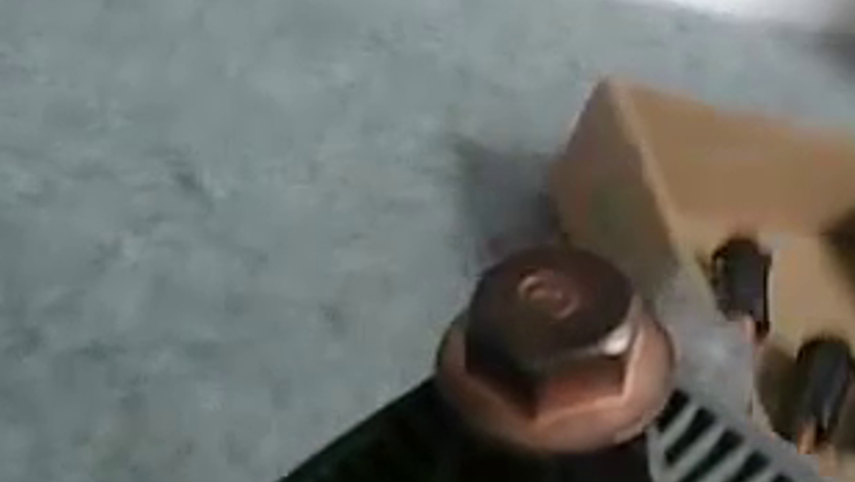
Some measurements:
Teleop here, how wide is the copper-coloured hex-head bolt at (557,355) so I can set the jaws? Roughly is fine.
0.02 m
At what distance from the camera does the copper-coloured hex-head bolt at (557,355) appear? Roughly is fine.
0.11 m
